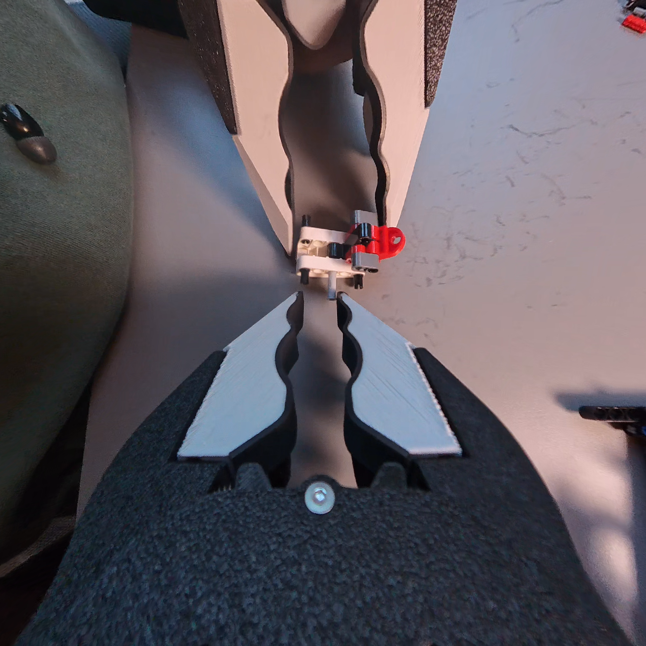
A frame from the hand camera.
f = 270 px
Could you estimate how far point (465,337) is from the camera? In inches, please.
6.2 inches
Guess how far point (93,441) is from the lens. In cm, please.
15.5 centimeters
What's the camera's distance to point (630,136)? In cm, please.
17.1 centimeters
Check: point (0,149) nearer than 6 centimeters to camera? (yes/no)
No
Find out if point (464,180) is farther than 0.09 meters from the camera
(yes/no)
Yes
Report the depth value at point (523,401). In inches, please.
5.9 inches
